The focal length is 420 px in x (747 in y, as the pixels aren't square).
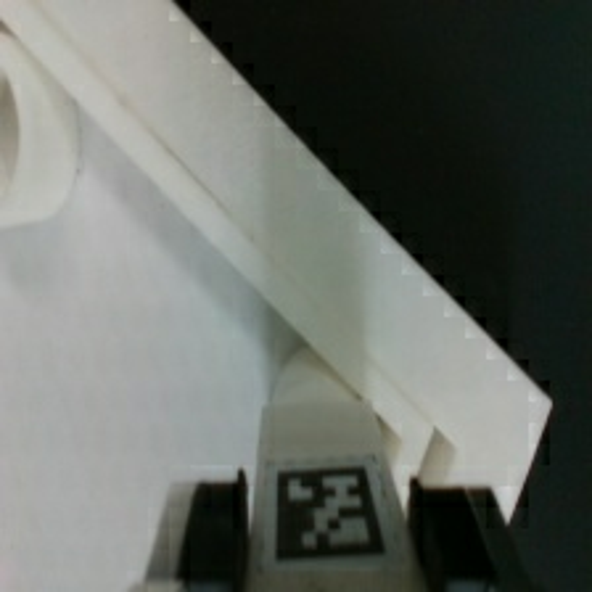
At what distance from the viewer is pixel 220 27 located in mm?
141

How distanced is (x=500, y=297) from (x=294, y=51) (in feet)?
0.277

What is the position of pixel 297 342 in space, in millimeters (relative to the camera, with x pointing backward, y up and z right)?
(-148, -10, -1)

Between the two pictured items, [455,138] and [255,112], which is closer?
[255,112]

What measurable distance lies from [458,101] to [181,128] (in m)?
0.089

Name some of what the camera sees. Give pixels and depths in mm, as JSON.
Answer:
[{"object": "black table", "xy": [450, 133], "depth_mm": 140}, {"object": "rounded hollow", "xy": [22, 146], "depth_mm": 120}]

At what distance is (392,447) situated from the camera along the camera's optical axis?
12.4cm

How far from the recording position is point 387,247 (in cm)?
11.8

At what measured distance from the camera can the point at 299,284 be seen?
0.120 meters

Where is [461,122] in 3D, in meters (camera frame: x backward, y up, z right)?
(-0.140, 0.032, 0.054)

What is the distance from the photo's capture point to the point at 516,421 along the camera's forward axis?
121 mm

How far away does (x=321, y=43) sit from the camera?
0.140 m

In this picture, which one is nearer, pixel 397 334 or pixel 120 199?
pixel 397 334

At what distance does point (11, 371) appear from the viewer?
0.154 metres

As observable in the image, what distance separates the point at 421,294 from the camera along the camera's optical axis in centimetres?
11.9

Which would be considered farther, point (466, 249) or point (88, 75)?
point (466, 249)

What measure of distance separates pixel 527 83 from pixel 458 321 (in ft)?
0.182

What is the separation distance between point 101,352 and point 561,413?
0.163m
